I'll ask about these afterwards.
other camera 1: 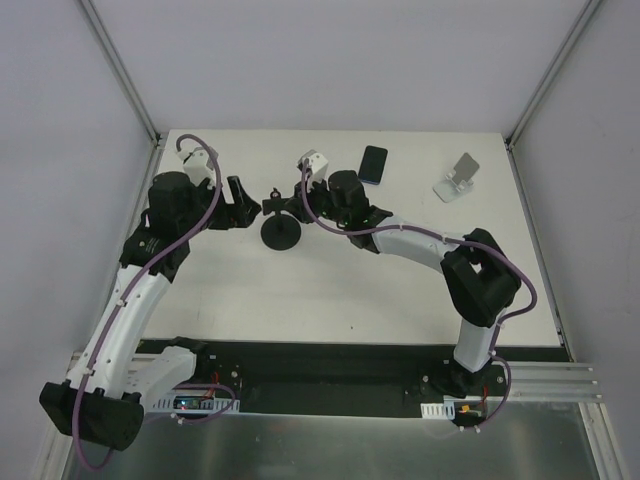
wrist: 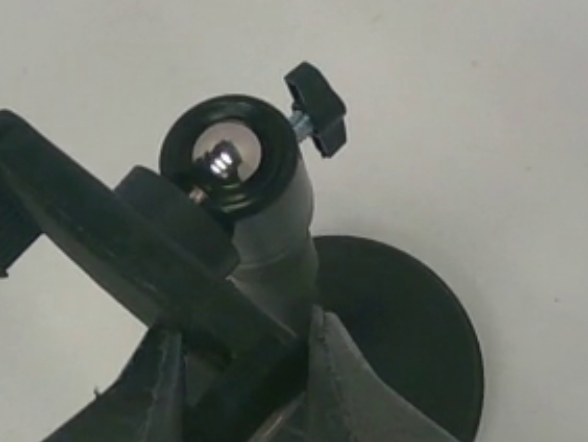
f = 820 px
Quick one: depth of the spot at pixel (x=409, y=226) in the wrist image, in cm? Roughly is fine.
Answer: 33 cm
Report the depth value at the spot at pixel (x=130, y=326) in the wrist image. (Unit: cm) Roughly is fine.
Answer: 33 cm
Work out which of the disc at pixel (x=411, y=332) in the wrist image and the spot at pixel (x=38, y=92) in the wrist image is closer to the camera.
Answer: The disc at pixel (x=411, y=332) in the wrist image
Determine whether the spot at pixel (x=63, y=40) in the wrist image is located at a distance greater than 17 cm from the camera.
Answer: Yes
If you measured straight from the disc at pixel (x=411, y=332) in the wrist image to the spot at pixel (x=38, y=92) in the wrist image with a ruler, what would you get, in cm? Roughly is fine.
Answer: 22 cm
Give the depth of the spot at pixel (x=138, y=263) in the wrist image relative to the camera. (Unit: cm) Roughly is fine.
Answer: 13 cm
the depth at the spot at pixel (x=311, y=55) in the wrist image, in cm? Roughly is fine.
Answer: 37 cm
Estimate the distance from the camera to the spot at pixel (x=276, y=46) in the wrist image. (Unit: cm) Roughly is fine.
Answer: 38 cm
